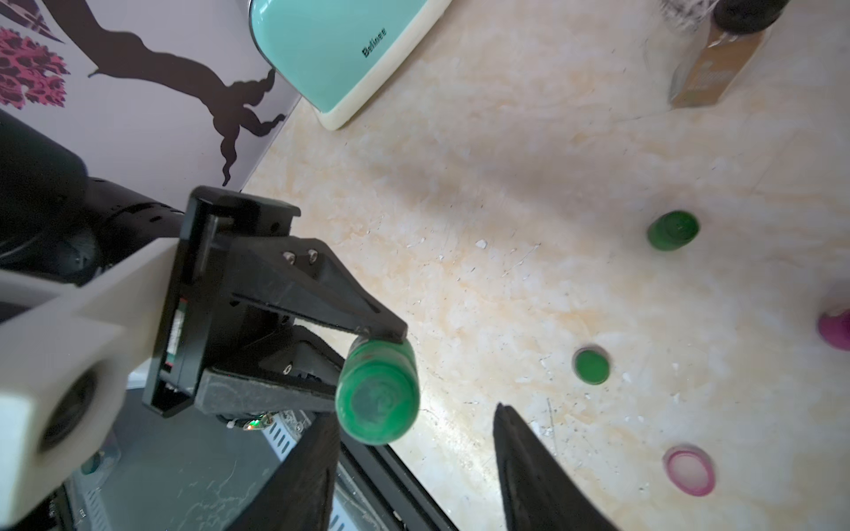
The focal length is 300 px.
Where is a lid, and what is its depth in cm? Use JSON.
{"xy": [377, 398], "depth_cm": 11.7}
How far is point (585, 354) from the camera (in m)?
0.310
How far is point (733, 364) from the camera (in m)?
0.274
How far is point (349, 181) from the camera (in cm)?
48.6
